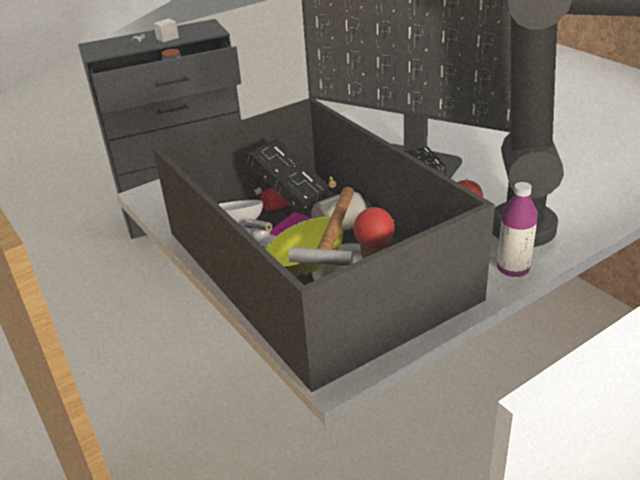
camera range to the hammer located at 328,239 (metres): 1.3
the hammer located at 328,239 / the spot at 232,226 distance (metres): 0.2
the bottle located at 517,233 camera range (metres): 1.4
the monitor located at 413,61 observed depth (metres): 1.6
